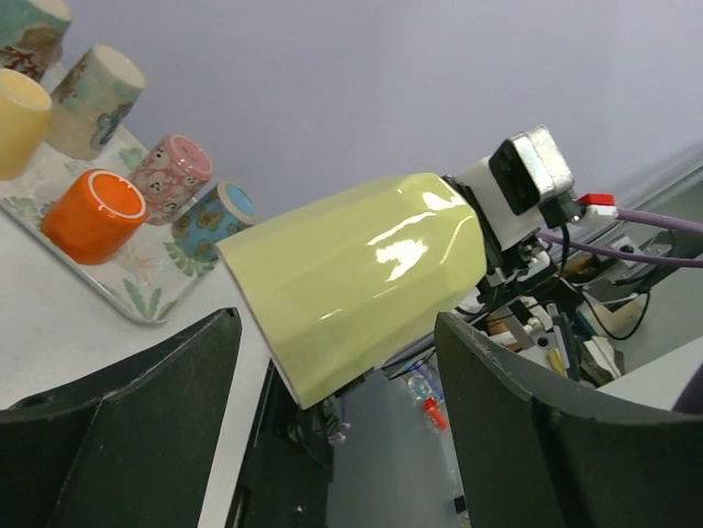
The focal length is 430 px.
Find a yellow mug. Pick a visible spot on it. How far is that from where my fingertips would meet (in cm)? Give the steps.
Where the fingertips would meet: pixel (334, 318), depth ~ 14.9 cm
Yellow mug: pixel (25, 101), depth ~ 44.9 cm
Ahead = object depth - fingertip depth = 44.9 - 14.9 = 30.0 cm
Right of the fingertips ~ -33.5 cm
Down from the fingertips ~ -19.3 cm
Straight-line distance = sqrt(ahead**2 + right**2 + down**2) = sqrt(30.0**2 + (-33.5)**2 + (-19.3)**2) = 48.9 cm
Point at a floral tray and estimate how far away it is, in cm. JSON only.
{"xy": [149, 274], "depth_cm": 59.2}
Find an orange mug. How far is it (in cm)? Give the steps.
Location: (101, 211)
Edges: (63, 251), (128, 181)
Size in pixels = sqrt((128 - 63)**2 + (251 - 181)**2) = 96 px
Physical size ~ 10.8 cm
Distance from the camera = focal length * physical size / size in pixels = 430 * 10.8 / 96 = 48.4 cm
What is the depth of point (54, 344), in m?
0.434
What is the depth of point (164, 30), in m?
0.714
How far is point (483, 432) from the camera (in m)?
0.092
